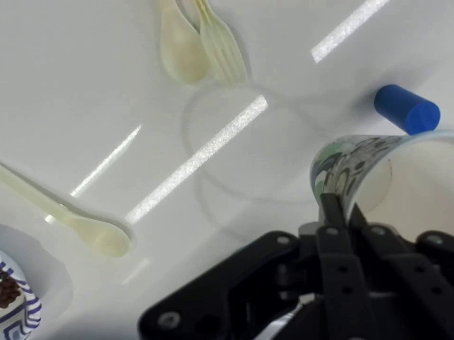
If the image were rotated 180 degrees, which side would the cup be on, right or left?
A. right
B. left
B

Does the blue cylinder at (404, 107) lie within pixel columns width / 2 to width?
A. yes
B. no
A

